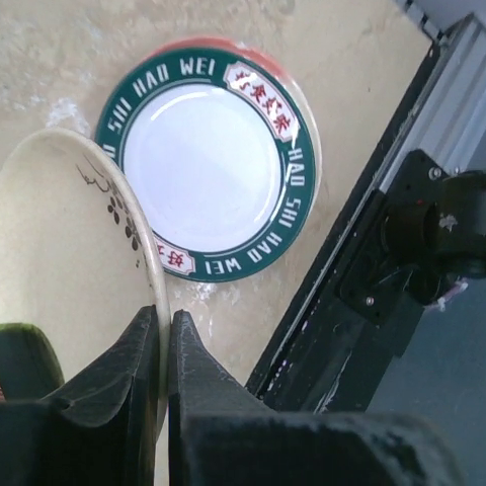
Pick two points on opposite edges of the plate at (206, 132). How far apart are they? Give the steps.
Physical size ≈ 20.2 cm
Edges: (159, 51), (272, 261)
Size in the image = √((272 - 159)² + (261 - 51)²) = 238 px
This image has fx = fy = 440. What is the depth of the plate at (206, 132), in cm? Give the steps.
Depth = focal length × physical size / size in the image = 440 × 20.2 / 238 = 37.3 cm
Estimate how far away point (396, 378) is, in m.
0.476
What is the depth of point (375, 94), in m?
0.493
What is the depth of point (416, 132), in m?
0.506
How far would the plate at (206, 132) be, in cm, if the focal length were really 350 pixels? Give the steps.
Depth = focal length × physical size / size in the image = 350 × 20.2 / 238 = 29.7 cm
